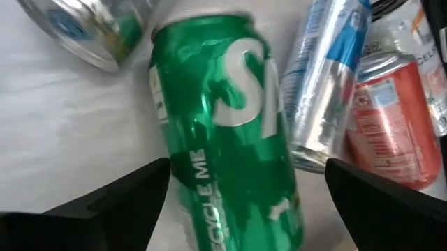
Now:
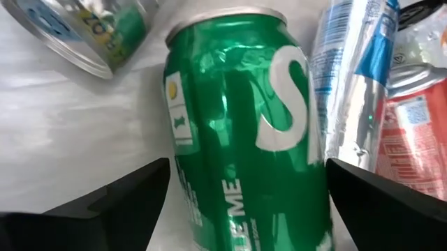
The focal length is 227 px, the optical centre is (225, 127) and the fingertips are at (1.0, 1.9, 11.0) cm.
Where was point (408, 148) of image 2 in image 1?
[381, 127]
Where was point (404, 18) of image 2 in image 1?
[378, 9]
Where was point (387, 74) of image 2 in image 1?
[358, 60]
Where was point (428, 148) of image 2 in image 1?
[398, 125]
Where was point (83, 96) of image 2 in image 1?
[93, 88]
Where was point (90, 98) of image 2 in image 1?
[99, 89]
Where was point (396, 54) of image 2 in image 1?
[373, 43]
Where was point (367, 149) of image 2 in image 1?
[335, 124]
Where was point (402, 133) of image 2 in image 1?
[375, 113]
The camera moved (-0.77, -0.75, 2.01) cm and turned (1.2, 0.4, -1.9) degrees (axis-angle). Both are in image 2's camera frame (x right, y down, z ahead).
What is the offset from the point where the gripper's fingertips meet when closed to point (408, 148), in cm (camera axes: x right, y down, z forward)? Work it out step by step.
In image 1: (381, 127)
Lens distortion: small
Without the rotation = (381, 127) rotated by (-1.2, -0.4, 1.9) degrees = (379, 137)
Parallax in x = 379 - 408 = -29 px
Pixels from centre = 379 - 225 = 154 px
Depth = (focal length * move right - pixels from centre * move ahead) / parallax = (227 * (-0.77) - 154 * 2.01) / (-29) = (-174.79 - 309.54) / (-29) = -484.33 / (-29) = 16.7 cm
Right of the camera ~ 13.7 cm
Down from the camera ~ 1.6 cm
From the fingertips = (right, down, depth) - fingertips = (13.7, 1.6, 16.7) - (1.0, 1.9, 11.0) = (12.7, -0.3, 5.7) cm
Is that point where the fingertips would close? no
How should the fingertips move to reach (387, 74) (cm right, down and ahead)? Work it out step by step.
In image 1: (358, 60)
Lens distortion: small
Without the rotation = (358, 60) rotated by (-1.2, -0.4, 1.9) degrees = (357, 70)
Parallax in x = 357 - 387 = -30 px
Pixels from centre = 357 - 225 = 132 px
Depth = (focal length * move right - pixels from centre * move ahead) / parallax = (227 * (-0.77) - 132 * 2.01) / (-30) = (-174.79 - 265.32) / (-30) = -440.11 / (-30) = 14.7 cm
Right of the camera ~ 10.7 cm
Down from the camera ~ -3.5 cm
From the fingertips = (right, down, depth) - fingertips = (10.7, -3.5, 14.7) - (1.0, 1.9, 11.0) = (9.7, -5.4, 3.7) cm
Is that point where the fingertips would close? no
